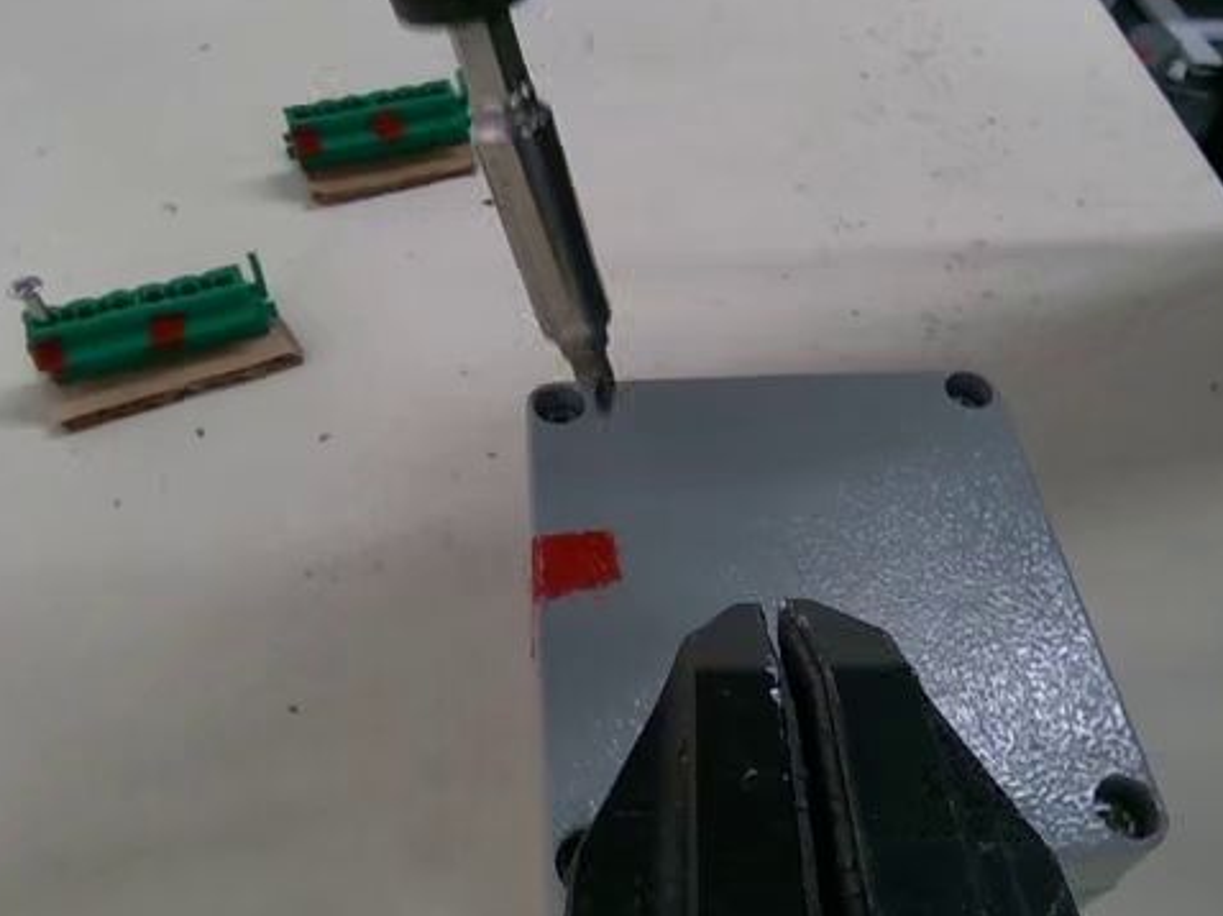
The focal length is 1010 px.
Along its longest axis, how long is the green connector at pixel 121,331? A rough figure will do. 5 cm
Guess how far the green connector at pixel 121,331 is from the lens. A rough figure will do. 21 cm
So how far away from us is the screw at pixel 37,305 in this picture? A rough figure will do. 20 cm
